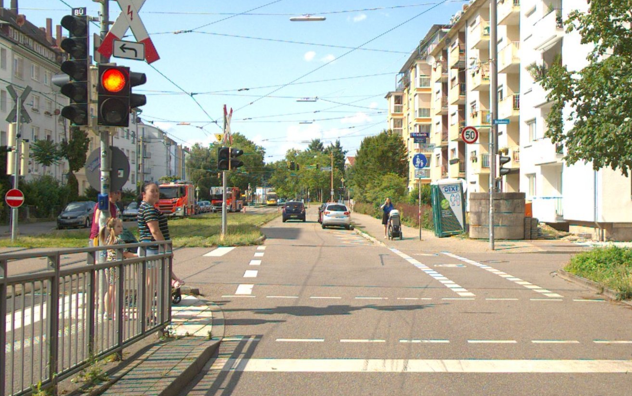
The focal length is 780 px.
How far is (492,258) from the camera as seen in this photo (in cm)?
2158

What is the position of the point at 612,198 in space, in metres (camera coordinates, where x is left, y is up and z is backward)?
(-11.90, -0.03, -30.42)

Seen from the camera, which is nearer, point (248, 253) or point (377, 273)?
point (377, 273)

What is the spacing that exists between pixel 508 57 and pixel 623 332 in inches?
1432

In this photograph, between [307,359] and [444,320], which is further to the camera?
[444,320]

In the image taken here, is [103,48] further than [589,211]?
No

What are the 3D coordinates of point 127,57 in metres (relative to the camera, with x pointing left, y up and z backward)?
(2.46, 1.75, -10.40)

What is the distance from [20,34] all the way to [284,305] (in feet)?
220

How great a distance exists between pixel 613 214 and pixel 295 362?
1027 inches

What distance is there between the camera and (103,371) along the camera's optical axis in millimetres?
6101

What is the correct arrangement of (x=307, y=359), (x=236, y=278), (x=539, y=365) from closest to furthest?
(x=539, y=365)
(x=307, y=359)
(x=236, y=278)

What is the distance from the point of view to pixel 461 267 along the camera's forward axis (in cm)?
1806

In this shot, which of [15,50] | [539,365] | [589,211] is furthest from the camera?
[15,50]

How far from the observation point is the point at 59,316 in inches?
216

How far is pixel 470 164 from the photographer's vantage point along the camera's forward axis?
175ft

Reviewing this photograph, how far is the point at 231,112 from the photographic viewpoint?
89.8 feet

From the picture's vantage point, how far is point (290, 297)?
1230 cm

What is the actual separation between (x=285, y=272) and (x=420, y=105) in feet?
197

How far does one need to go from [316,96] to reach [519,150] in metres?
16.7

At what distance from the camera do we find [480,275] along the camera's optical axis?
53.2 ft

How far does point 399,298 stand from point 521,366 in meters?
5.18

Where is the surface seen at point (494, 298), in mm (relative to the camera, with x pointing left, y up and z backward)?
(-2834, -1513, -12116)

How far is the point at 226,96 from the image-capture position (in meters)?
26.8
